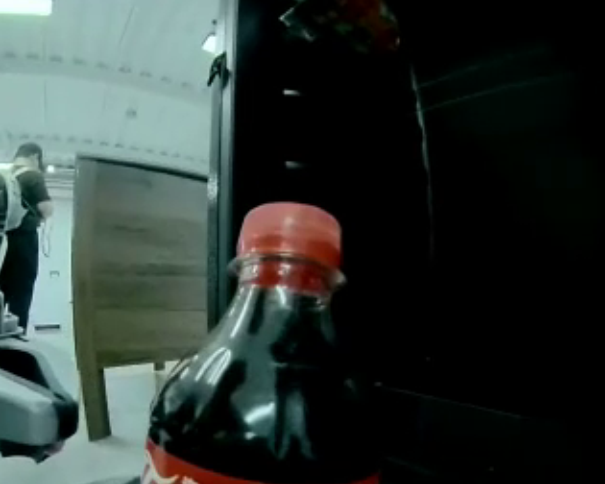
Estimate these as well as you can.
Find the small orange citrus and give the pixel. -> No small orange citrus in view, so I can't say.
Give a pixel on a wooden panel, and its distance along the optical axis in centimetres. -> (x=135, y=285), 67cm
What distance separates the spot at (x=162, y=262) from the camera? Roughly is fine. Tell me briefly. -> Maybe 74cm.
